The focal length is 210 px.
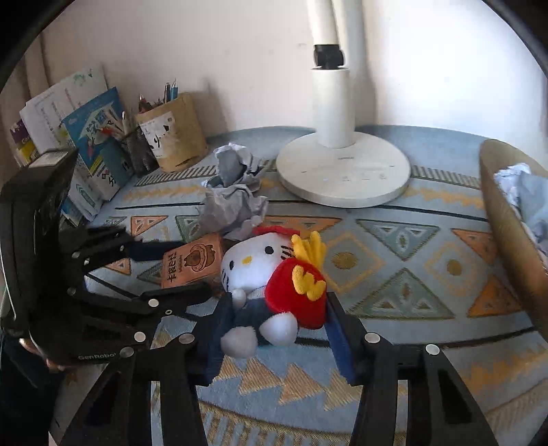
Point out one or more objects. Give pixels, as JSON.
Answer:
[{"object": "plush cat", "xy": [265, 292]}]

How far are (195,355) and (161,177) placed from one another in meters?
0.35

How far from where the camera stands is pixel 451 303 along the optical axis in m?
0.11

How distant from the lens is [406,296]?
12.9 centimetres

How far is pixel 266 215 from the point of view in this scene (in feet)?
0.68

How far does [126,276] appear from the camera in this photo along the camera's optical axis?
0.636ft

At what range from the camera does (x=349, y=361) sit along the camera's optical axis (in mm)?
68

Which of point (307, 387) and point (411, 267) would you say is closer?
point (307, 387)

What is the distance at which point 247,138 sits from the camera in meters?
0.32

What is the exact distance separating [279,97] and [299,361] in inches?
13.56

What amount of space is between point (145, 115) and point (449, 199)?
425mm

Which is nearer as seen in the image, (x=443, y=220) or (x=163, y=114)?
(x=443, y=220)

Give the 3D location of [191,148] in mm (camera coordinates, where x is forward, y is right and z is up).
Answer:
(302, -135, 149)

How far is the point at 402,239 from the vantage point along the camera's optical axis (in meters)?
0.16

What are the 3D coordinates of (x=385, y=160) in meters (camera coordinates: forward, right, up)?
(0.207, 0.128, 0.092)

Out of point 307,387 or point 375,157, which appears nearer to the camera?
point 307,387

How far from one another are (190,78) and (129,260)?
31.5 cm

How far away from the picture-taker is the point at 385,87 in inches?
8.37
